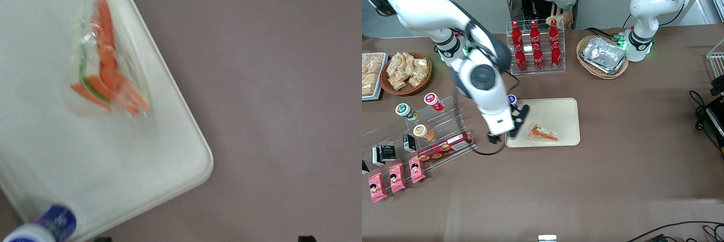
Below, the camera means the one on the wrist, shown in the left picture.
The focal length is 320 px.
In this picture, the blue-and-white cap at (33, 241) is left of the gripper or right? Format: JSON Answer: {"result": "left"}
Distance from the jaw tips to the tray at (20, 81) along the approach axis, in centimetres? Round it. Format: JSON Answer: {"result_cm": 25}
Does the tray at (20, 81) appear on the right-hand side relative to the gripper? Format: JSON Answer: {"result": false}
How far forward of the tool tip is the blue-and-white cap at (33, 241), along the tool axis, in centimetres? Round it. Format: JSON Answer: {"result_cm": 18}
